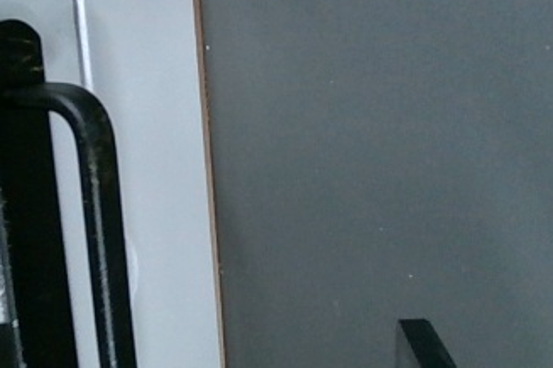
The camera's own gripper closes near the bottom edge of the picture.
Input: Need to align with the black handle near <49, 277>: what's my horizontal and vertical correction (m)?
Output: left: 0.057 m, up: 0.002 m
Input: what depth is the black handle near <49, 277> at
(in m)
Output: 0.222 m
